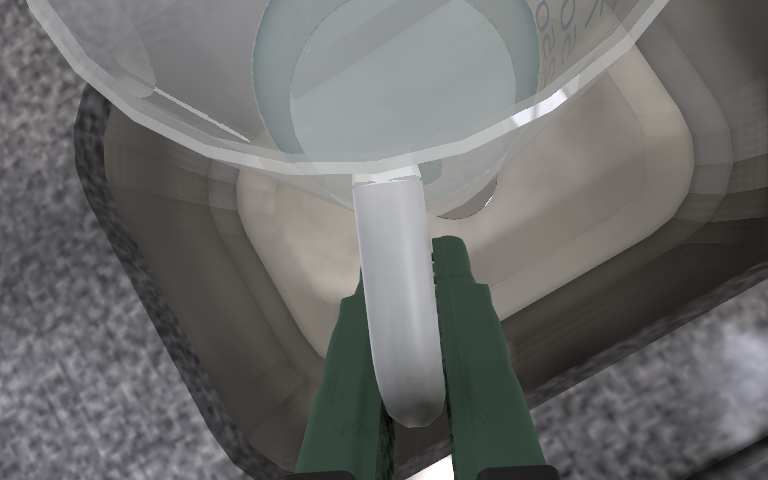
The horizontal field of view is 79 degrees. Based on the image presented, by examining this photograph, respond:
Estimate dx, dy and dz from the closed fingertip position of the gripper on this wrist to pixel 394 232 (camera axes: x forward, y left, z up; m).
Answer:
(-0.094, 0.010, 0.009)

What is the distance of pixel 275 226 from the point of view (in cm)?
39.9

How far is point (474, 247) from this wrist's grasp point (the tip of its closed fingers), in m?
0.223

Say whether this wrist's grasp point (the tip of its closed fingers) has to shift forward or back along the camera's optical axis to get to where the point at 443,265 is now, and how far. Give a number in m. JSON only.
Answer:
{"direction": "back", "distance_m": 0.026}

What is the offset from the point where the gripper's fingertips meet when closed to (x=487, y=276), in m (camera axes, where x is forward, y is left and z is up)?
(0.212, -0.073, -0.022)

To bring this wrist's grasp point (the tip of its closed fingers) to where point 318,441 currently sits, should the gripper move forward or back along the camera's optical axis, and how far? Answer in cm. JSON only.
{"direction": "back", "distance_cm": 8.5}

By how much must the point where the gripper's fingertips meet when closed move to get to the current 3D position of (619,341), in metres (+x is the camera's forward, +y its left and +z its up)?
(0.063, -0.106, -0.043)

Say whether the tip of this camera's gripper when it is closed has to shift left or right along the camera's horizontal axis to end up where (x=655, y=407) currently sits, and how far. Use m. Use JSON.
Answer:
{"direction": "right", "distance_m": 0.110}

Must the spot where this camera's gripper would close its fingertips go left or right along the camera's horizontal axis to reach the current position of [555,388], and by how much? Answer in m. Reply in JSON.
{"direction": "right", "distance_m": 0.070}

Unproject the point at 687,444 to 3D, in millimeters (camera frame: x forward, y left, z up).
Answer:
(206, -135, -91)

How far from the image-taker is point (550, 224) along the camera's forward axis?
37.6cm

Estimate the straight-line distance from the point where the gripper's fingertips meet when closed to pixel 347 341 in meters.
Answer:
0.063

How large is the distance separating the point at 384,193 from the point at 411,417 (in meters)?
0.039

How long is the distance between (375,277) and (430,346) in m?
0.015

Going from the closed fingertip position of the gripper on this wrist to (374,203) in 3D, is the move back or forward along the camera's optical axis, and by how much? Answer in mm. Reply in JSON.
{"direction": "back", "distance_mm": 94}

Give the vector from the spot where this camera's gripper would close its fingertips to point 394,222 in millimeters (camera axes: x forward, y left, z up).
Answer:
(-94, 10, 10)

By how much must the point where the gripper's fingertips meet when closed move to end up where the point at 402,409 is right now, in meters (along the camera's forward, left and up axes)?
(-0.088, 0.008, -0.022)

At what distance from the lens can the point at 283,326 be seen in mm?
377

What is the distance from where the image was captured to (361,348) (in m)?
0.106
